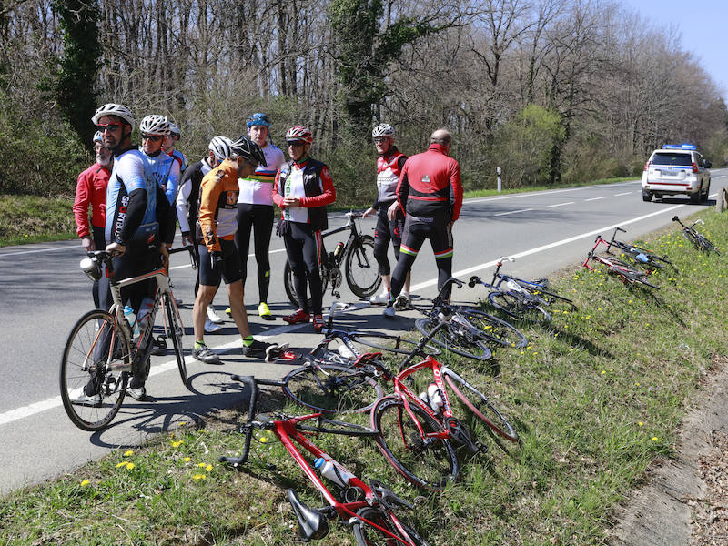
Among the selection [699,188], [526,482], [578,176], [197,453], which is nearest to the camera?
[197,453]

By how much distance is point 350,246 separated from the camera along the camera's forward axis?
7542 mm

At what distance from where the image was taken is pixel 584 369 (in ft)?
20.5

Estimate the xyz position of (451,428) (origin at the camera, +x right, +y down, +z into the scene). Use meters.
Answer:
(0.61, 1.08, 4.31)

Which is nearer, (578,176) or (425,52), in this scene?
(425,52)

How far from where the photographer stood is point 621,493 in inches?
184

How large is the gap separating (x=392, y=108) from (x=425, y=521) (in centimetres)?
2433

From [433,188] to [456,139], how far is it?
25913 millimetres

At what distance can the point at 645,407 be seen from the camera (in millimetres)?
6007

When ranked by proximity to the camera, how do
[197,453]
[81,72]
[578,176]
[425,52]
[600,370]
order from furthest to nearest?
1. [578,176]
2. [425,52]
3. [81,72]
4. [600,370]
5. [197,453]

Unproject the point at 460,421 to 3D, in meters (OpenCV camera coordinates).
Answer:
(0.74, 1.14, 4.71)

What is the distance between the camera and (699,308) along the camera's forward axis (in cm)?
921

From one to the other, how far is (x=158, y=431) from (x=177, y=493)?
85 centimetres

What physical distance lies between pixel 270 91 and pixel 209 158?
56.1 feet

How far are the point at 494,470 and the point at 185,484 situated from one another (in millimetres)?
2180

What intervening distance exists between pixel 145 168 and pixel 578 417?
409 centimetres

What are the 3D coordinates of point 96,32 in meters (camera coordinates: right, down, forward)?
(-7.66, -6.88, 17.76)

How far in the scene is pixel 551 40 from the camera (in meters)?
41.4

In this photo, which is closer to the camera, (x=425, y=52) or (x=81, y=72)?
(x=81, y=72)

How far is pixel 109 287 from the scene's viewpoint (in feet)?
14.6

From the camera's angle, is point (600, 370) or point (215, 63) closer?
point (600, 370)

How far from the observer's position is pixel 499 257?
34.5 feet

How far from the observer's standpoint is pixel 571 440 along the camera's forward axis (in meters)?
5.06
